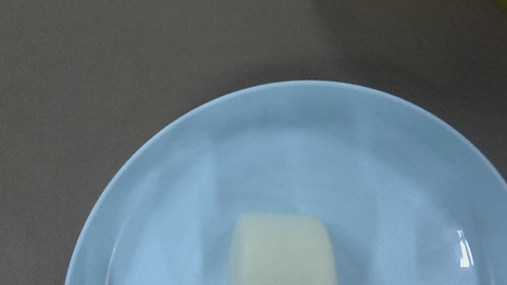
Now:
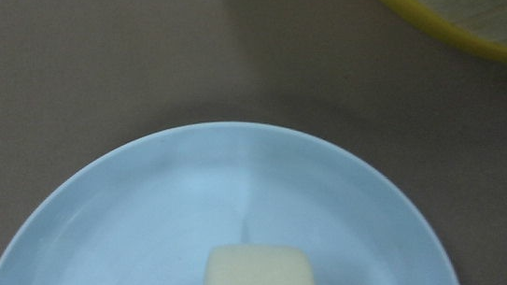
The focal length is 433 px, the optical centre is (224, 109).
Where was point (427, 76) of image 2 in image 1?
[496, 46]
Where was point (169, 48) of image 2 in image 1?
[247, 13]
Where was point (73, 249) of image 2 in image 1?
[154, 203]
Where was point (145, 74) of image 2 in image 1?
[223, 38]
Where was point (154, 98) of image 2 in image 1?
[232, 62]
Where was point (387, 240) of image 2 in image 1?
[458, 202]
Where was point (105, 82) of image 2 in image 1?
[185, 45]
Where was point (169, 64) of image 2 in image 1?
[247, 30]
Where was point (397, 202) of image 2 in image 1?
[472, 163]
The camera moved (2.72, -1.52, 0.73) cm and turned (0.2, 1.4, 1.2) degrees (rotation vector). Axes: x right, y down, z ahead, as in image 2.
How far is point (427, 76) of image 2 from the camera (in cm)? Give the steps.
Same point in image 1: (496, 46)
Lens distortion: small
Corrected for the turn = (496, 46) rotated by (-0.2, -1.4, -1.2) degrees = (480, 43)
Shift in x = 480 - 427 = 53 px
Pixels from centre = 480 - 224 = 256 px
Depth = (focal length * move right - pixels from centre * move ahead) / shift = (433 * 2.72 - 256 * 0.73) / 53 = (1177.76 - 186.88) / 53 = 990.88 / 53 = 18.7 cm
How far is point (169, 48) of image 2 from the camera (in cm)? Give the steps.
Same point in image 1: (247, 13)
Lens distortion: small
Corrected for the turn = (247, 13) rotated by (-0.2, -1.4, -1.2) degrees = (234, 14)
Shift in x = 234 - 169 = 65 px
Pixels from centre = 234 - 224 = 10 px
Depth = (focal length * move right - pixels from centre * move ahead) / shift = (433 * 2.72 - 10 * 0.73) / 65 = (1177.76 - 7.3) / 65 = 1170.46 / 65 = 18.0 cm
